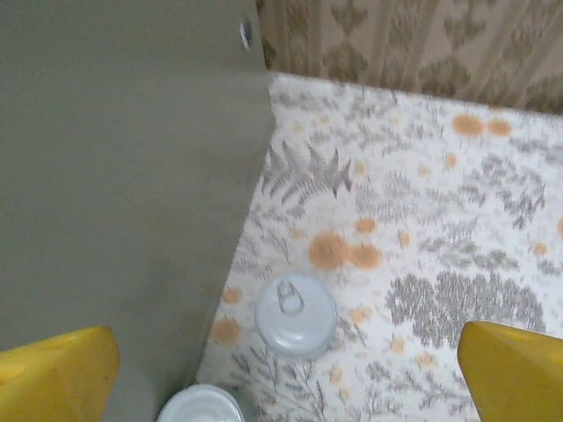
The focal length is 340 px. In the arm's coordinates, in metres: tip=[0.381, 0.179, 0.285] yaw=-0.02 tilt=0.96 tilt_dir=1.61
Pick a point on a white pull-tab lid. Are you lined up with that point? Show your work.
White pull-tab lid: pixel (296, 316)
Going straight down, the gripper lands at: (311, 386)
Error right in the image ≈ -0.010 m
Error up in the image ≈ 0.055 m
Image right, in the arm's axes = (cos(yaw), sin(yaw)) = (cos(-0.02), sin(-0.02)) = (1.000, -0.020)
Image up, in the arm's axes = (-sin(yaw), cos(yaw)) = (0.020, 1.000)
Move = error right * image right + error up * image up = -0.010 * (1.000, -0.020) + 0.055 * (0.020, 1.000) = (-0.009, 0.055) m
Goal = tip + move = (0.381, 0.179) + (-0.009, 0.055) = (0.372, 0.234) m
Distance to move = sqrt((-0.009)^2 + 0.055^2) = 0.056 m
Lined up (within 0.02 m)? 0.056 >= 0.02, so no
